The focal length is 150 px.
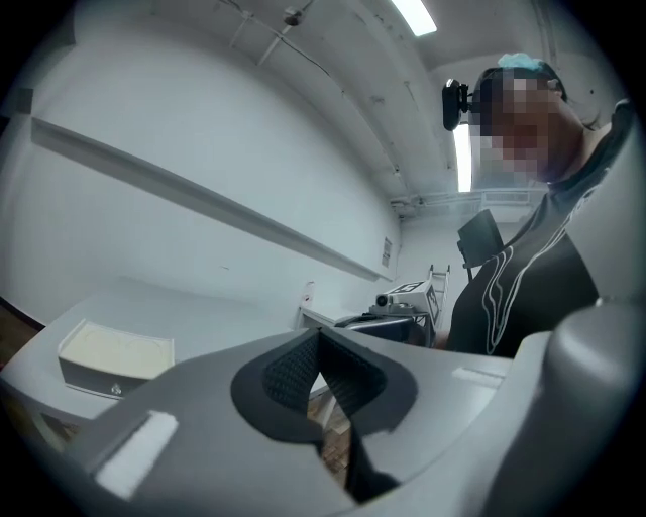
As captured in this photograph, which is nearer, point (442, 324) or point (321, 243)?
point (321, 243)

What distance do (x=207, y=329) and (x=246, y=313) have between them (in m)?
0.40

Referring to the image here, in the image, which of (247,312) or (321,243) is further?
(321,243)

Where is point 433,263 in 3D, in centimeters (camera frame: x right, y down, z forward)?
(239.6, 12.0, 287.2)

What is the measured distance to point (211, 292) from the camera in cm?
98.0

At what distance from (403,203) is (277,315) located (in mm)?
3105

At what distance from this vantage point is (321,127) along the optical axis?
1519 millimetres

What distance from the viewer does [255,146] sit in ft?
3.37

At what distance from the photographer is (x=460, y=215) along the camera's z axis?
267.1 cm

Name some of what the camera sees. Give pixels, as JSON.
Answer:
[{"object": "small knob", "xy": [116, 389]}]

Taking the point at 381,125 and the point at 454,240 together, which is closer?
the point at 381,125

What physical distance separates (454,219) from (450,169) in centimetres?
152.8

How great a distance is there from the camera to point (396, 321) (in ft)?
0.47

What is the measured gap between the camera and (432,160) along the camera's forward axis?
1.82 metres

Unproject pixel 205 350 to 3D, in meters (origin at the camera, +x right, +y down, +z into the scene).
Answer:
(-0.368, 0.294, 0.364)

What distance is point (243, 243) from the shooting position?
3.775 ft

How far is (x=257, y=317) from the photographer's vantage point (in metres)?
0.88

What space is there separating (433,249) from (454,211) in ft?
3.32
